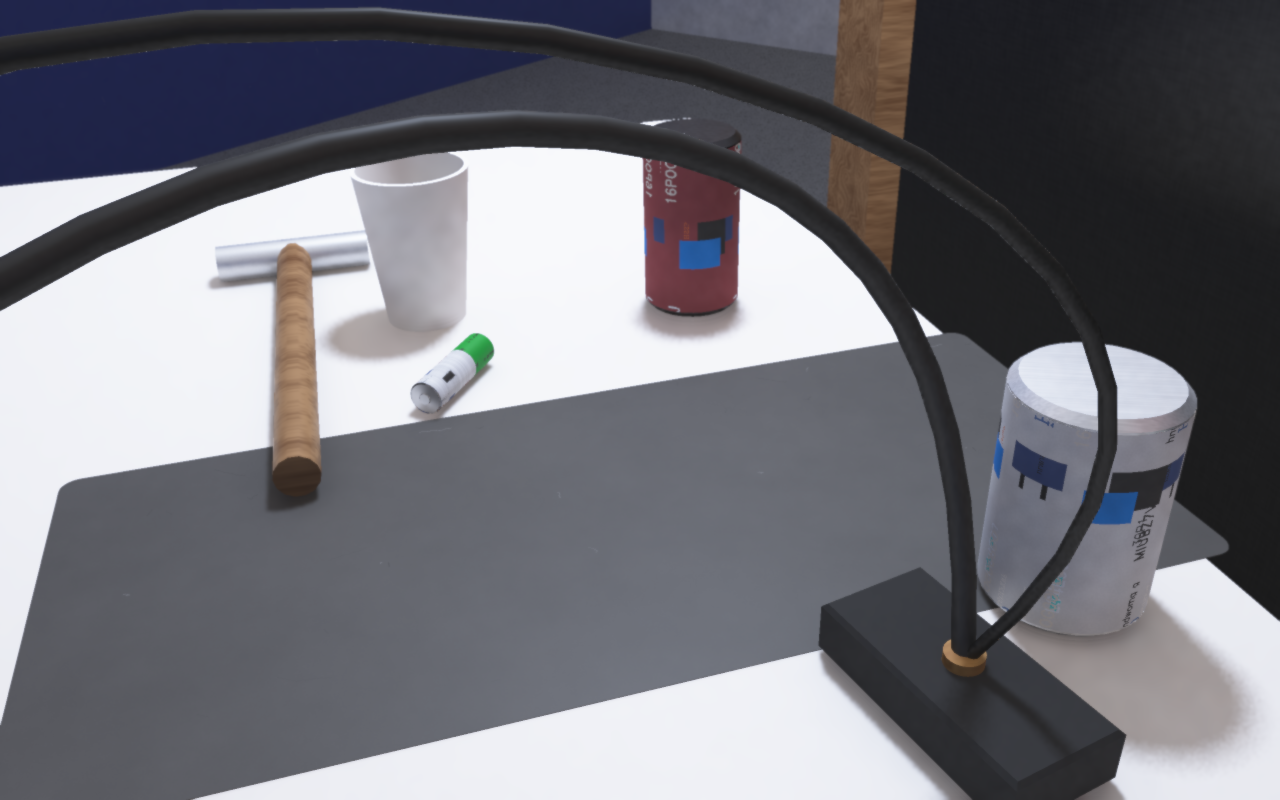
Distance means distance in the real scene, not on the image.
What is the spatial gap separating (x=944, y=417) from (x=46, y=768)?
1.219 feet

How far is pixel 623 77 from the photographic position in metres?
4.047

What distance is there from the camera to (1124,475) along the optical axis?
1.472ft

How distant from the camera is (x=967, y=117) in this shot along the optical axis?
3.840ft

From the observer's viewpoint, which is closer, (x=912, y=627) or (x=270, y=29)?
(x=270, y=29)

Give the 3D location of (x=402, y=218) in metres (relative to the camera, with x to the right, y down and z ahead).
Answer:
(-0.151, -0.116, 0.725)

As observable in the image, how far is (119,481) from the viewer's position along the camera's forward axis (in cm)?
61.9

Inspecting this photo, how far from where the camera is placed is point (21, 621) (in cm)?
52.0

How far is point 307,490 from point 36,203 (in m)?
0.601

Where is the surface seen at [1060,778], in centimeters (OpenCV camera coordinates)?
(14.9, 13.4, 40.4)

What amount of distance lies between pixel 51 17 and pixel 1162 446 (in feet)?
10.310

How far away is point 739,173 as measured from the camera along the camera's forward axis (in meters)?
0.353

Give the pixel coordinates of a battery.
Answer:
[452,373]

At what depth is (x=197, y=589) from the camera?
1.760 ft

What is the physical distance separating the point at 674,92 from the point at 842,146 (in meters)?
2.365

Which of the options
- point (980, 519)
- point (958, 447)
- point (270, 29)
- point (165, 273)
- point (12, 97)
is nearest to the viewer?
point (270, 29)

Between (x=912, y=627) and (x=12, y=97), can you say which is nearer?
(x=912, y=627)

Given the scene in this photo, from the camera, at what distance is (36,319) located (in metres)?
0.805
